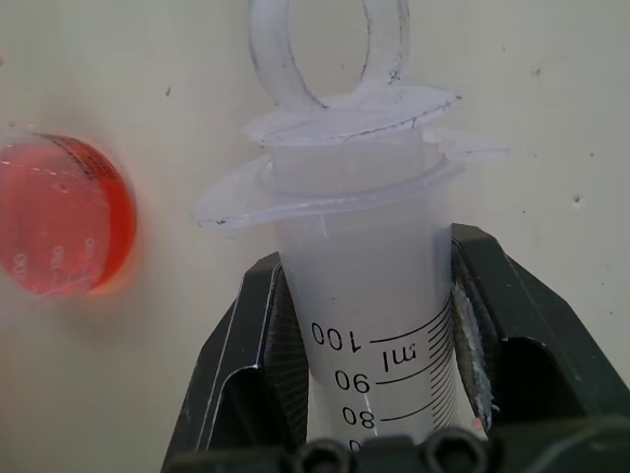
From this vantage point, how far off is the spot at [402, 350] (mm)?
approximately 76 mm

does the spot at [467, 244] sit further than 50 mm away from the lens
yes

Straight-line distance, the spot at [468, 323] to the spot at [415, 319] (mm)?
approximately 9 mm

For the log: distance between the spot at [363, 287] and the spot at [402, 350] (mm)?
approximately 15 mm

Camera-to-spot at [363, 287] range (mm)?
approximately 70 mm

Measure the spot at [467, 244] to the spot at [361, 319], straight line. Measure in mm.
approximately 23 mm

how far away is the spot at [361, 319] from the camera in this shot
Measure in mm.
approximately 73 mm

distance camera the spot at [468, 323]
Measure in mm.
approximately 72 mm

